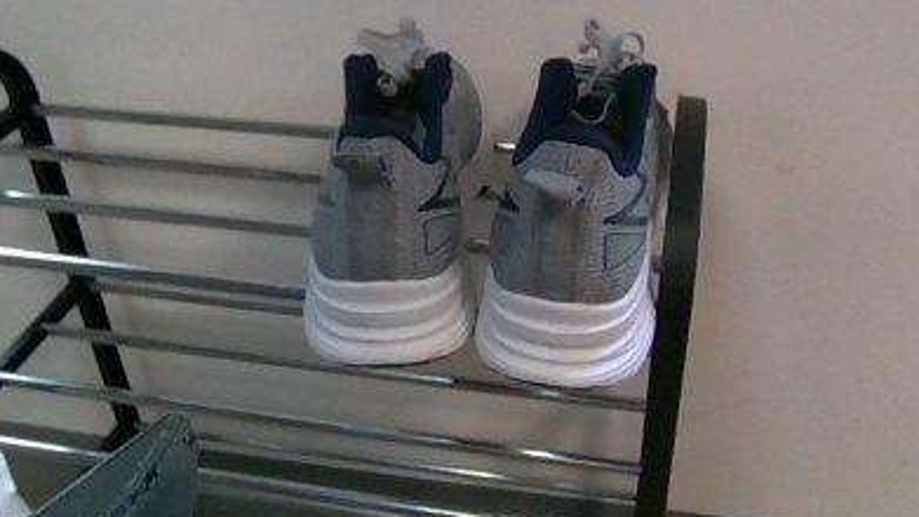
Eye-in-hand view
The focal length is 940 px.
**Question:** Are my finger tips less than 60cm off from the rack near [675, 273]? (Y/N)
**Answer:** Y.

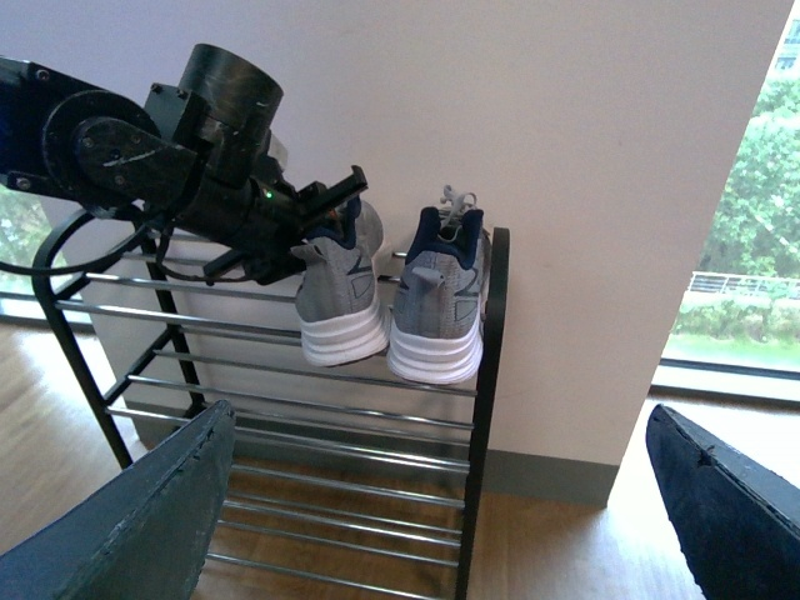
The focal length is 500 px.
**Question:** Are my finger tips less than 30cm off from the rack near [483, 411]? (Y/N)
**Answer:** N.

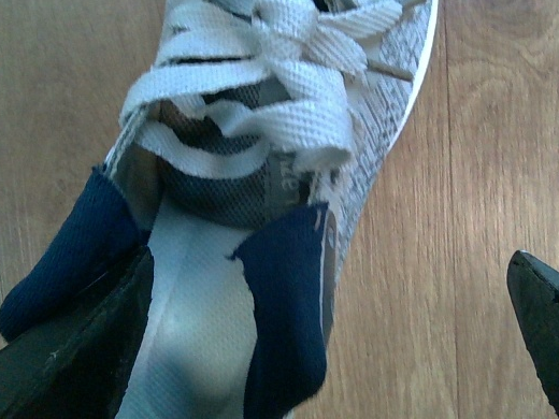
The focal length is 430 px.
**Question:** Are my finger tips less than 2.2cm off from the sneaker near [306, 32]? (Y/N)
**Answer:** N.

